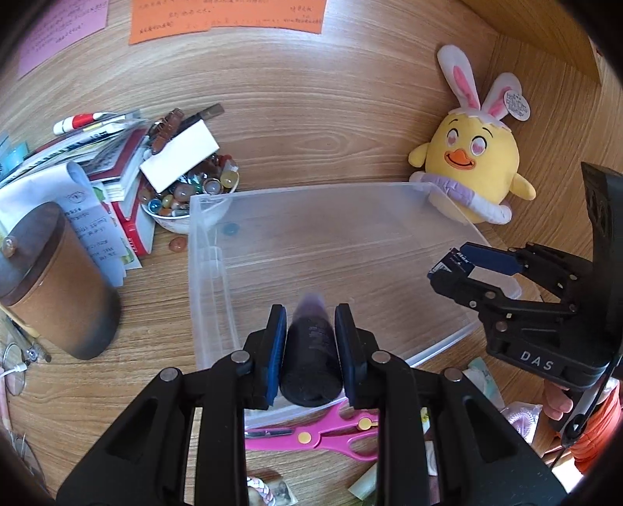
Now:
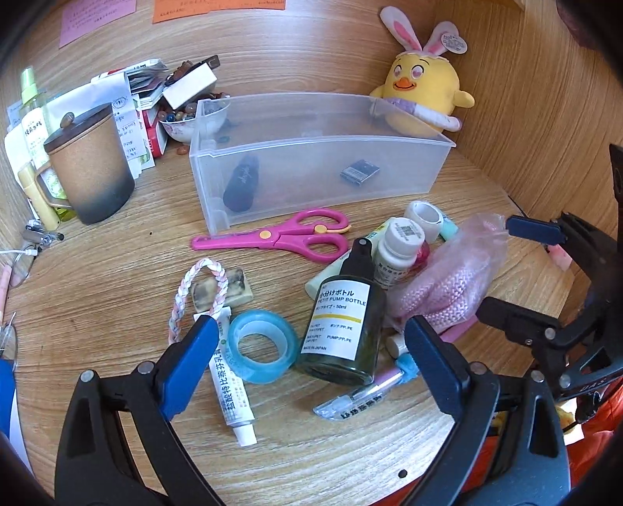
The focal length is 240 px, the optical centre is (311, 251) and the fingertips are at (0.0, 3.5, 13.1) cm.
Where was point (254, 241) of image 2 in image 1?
[294, 447]
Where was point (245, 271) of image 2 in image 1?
[284, 472]
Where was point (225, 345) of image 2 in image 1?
out of view
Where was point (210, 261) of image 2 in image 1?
[252, 482]
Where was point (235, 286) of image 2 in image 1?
[280, 498]
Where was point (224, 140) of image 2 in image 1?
[231, 231]
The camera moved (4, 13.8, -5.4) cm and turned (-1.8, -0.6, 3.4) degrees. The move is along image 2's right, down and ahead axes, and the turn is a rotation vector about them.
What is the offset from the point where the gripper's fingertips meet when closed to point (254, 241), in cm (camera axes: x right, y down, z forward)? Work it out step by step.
In image 1: (294, 447)
Lens distortion: too large to triangulate
Depth by eye ≈ 18.1 cm
Right of the camera = (x - centre x) × depth / focal length = (254 - 311) × 18.1 / 240 = -4.3 cm
Down from the camera = (y - centre y) × depth / focal length = (241 - 251) × 18.1 / 240 = -0.8 cm
Offset = (right, down, depth) - fingertips = (-4.3, -0.8, 18.1) - (0.0, 3.5, 13.1) = (-4.3, -4.3, 5.0) cm
Between the fingers? no
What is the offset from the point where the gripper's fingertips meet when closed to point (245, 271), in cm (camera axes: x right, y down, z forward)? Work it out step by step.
In image 1: (284, 472)
Lens distortion: too large to triangulate
Depth by eye ≈ 17.2 cm
Right of the camera ≈ -4.9 cm
Down from the camera ≈ 1.5 cm
Offset = (right, down, depth) - fingertips = (-4.9, 1.5, 17.2) - (0.0, 3.5, 13.1) = (-4.9, -2.0, 4.1) cm
Between the fingers? no
